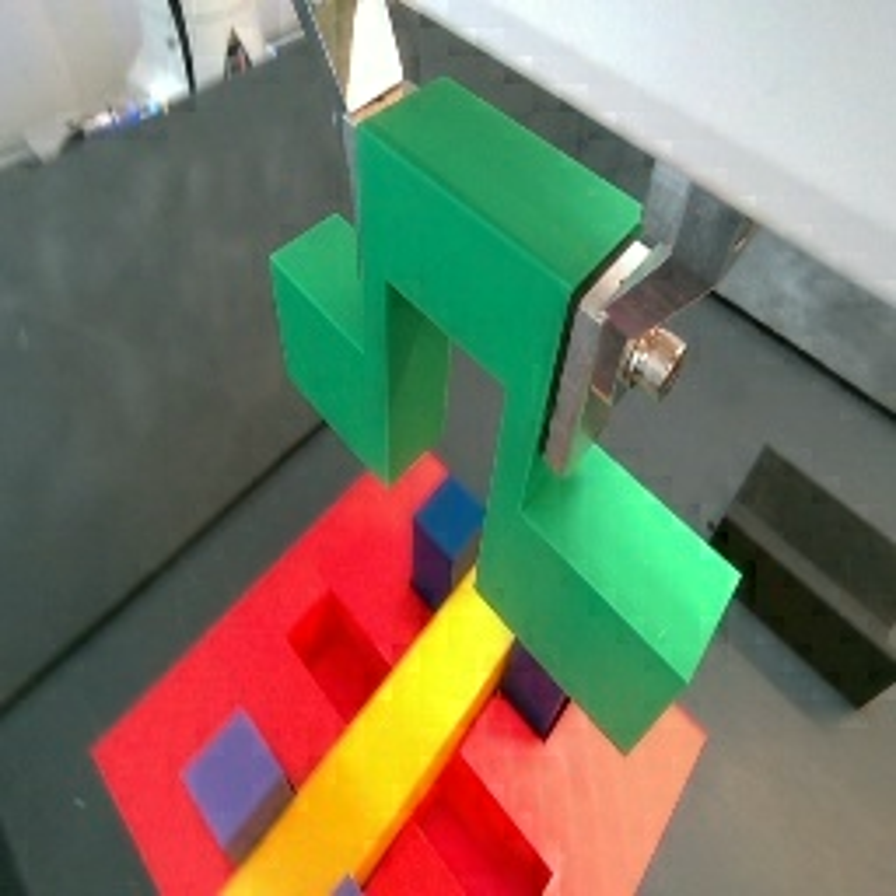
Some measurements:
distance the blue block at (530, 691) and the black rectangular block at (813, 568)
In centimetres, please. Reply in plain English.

About 27 cm apart.

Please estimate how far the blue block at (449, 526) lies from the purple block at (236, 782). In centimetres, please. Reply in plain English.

I'd say 13 cm.

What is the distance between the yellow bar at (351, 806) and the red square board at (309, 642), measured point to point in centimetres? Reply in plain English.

Looks like 10 cm.

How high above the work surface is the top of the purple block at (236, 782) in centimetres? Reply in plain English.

Its top is 11 cm up.

